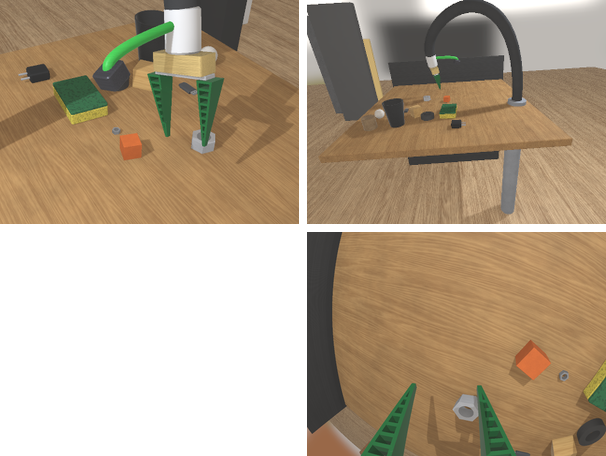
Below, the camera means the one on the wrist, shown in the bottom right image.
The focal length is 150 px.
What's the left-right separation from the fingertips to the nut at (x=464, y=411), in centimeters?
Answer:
2.5 cm to the right
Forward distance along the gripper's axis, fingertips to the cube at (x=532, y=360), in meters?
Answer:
0.016 m
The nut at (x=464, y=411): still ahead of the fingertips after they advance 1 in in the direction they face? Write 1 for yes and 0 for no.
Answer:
1
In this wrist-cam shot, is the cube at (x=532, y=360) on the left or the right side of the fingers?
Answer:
Right
